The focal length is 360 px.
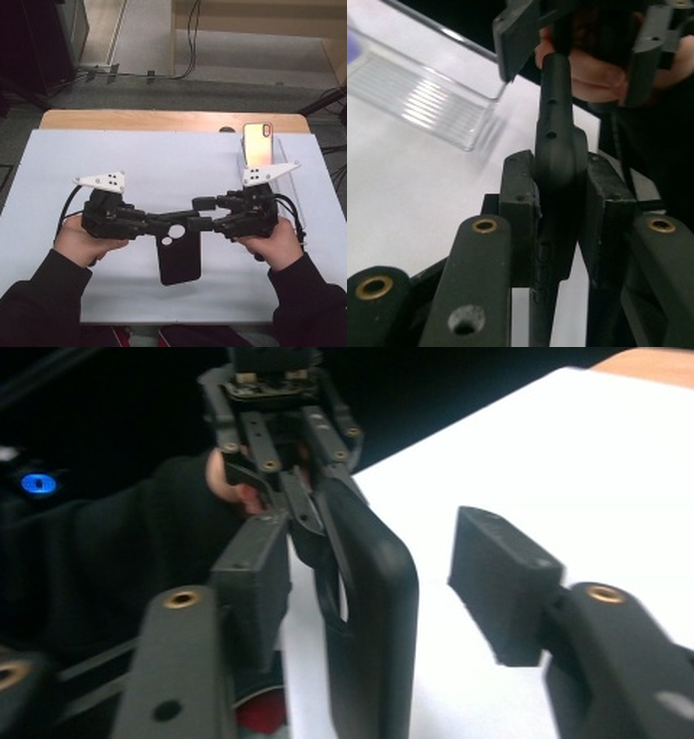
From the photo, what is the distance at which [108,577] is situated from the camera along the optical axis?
323 mm

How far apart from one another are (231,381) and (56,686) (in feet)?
0.566

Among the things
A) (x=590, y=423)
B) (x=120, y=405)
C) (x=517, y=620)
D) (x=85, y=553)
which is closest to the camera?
(x=517, y=620)

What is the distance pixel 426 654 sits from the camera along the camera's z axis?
281mm

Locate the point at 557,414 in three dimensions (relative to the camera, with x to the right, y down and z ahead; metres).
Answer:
(0.262, -0.160, 0.439)

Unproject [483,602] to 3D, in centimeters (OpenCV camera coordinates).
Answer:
(3.6, 1.6, 9.2)

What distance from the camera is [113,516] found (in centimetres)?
31.5

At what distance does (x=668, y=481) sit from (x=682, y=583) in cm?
11.2

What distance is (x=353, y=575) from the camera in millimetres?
114

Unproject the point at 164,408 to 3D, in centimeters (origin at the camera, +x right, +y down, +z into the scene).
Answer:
(-47.0, -34.8, 91.4)

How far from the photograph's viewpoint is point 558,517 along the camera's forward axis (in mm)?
325

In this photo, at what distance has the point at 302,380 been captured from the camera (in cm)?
19.8

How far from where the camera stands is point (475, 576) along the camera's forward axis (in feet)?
0.314

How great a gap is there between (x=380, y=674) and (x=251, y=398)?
0.154 metres

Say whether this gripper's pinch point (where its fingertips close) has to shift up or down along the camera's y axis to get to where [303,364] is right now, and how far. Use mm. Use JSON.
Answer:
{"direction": "up", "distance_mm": 104}

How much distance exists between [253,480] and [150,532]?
19.6 centimetres

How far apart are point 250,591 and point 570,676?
0.066 m

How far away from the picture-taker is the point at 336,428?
7.58 inches

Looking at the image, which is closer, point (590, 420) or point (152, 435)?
point (590, 420)

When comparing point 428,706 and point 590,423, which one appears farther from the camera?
point 590,423

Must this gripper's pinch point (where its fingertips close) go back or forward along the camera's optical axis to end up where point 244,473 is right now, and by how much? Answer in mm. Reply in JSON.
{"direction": "forward", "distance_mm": 52}

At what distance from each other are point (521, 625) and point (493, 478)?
359 millimetres

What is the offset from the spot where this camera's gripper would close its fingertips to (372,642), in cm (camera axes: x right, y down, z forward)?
(-0.1, 2.4, -0.2)

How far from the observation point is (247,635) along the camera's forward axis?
0.077 m

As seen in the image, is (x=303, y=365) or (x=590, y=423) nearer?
(x=303, y=365)

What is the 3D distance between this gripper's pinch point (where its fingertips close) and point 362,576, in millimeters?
7

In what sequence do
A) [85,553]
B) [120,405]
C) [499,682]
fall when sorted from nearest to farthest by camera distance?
[499,682], [85,553], [120,405]
